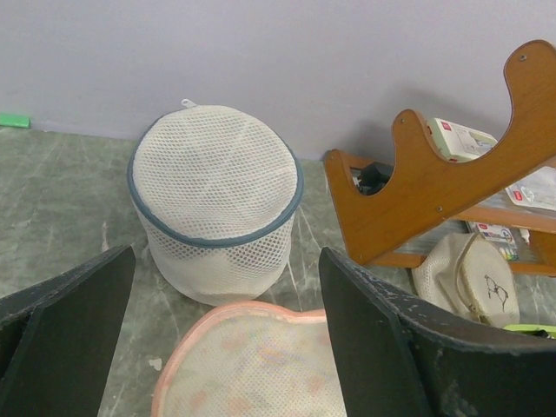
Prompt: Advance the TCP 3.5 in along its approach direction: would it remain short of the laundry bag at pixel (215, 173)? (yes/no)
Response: yes

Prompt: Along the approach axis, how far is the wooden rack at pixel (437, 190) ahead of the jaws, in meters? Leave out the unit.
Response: 0.196

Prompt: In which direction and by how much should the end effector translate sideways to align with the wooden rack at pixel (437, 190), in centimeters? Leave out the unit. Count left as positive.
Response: -21.9

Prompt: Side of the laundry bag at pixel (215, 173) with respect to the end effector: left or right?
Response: left

